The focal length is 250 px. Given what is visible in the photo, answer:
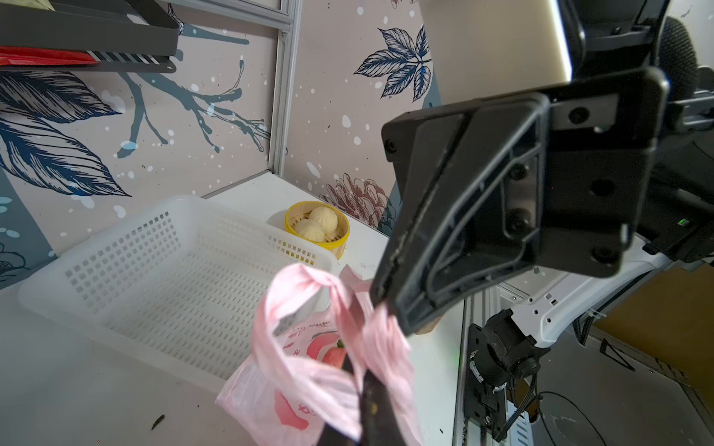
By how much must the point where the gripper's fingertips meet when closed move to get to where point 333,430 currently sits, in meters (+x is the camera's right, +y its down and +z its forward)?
(-0.005, -0.002, -0.034)

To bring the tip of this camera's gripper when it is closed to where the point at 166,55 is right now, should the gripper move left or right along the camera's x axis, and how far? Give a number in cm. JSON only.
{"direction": "left", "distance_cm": 26.6}

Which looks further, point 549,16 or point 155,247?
point 155,247

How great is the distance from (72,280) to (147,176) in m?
0.290

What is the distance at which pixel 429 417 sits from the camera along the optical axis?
411 millimetres

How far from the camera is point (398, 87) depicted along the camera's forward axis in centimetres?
65.2

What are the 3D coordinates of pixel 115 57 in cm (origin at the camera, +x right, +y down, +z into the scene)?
(-29.5, -18.4, 30.7)

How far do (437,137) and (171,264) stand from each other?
0.553 meters

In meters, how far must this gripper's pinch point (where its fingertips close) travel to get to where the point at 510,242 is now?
0.074

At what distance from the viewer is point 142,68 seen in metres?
0.341

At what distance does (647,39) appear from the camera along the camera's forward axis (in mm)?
120

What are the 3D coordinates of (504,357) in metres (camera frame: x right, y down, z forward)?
(0.250, 0.220, 0.422)

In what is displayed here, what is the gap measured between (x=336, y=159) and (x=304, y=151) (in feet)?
0.406

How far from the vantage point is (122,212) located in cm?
54.2

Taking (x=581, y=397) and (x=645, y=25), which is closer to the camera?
(x=645, y=25)

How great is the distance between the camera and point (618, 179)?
8.6cm

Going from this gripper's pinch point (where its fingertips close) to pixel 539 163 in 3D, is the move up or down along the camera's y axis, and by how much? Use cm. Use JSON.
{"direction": "up", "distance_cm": 6.8}

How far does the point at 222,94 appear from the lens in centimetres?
65.7

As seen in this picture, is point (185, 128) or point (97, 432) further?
point (185, 128)

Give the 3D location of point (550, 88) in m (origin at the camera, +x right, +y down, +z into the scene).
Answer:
(0.070, -0.043, 0.089)

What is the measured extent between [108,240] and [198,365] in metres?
0.224

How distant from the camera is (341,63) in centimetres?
68.7

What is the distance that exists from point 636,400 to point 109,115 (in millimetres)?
1209

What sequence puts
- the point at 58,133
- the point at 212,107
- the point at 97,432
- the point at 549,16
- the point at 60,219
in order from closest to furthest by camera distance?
the point at 549,16 < the point at 97,432 < the point at 58,133 < the point at 60,219 < the point at 212,107

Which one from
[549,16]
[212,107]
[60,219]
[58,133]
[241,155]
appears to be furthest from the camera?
[241,155]

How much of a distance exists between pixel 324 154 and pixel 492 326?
64.0 cm

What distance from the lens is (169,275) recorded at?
465mm
